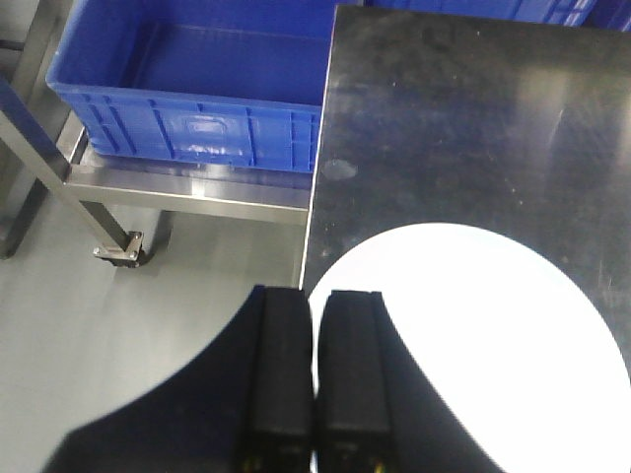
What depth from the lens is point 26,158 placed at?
0.730 m

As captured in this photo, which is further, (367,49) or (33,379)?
(33,379)

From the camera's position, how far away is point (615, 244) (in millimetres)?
326

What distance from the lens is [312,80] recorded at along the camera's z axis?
90.6 cm

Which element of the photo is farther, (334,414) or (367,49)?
(367,49)

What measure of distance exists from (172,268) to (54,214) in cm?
34.9

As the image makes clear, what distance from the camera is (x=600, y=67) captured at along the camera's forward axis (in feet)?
1.315

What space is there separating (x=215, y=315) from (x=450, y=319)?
886 mm

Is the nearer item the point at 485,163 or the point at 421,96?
the point at 485,163

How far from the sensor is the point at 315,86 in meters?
0.899

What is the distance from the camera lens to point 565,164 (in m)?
0.357

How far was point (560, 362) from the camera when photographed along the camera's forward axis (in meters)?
0.287

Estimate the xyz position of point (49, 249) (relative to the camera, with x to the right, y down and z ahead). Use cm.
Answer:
(-62.4, 8.9, 119.9)

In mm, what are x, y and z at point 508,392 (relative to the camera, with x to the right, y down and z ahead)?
(115, 102, 280)

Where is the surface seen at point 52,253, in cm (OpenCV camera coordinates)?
(-61.4, 9.8, 119.5)

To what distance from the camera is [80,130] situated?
33.09 inches

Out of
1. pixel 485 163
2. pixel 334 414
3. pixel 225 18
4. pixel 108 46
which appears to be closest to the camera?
pixel 334 414

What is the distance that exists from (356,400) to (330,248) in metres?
0.242

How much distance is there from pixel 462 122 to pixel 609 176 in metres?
0.108

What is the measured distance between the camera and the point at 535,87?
0.390 metres

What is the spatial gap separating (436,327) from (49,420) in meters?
1.002

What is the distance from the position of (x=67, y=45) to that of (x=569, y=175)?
69.0cm

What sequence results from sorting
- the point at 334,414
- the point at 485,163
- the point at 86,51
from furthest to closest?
the point at 86,51 → the point at 485,163 → the point at 334,414
